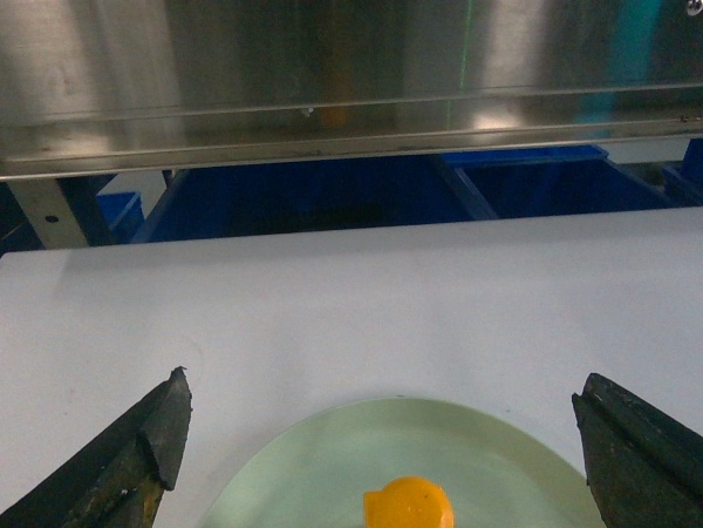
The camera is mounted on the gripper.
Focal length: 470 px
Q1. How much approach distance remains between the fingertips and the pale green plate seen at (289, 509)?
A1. Along the tool axis, the pale green plate seen at (289, 509) sits beyond the tool tip by 5.2 centimetres.

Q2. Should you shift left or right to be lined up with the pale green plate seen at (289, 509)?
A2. To center on the pale green plate seen at (289, 509), the arm must translate left.

